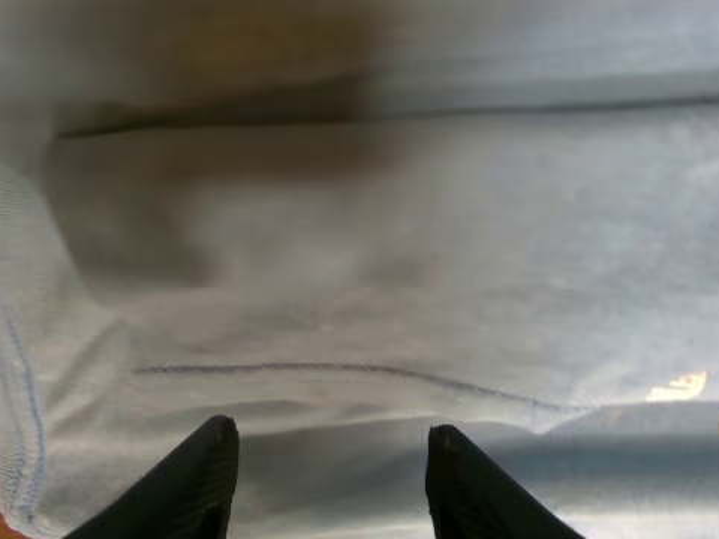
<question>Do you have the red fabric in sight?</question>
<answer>No.</answer>
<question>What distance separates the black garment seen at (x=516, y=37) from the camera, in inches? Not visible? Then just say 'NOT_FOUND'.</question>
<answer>NOT_FOUND</answer>
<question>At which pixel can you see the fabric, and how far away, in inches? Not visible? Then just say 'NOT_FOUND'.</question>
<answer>(x=454, y=225), 4.4 inches</answer>
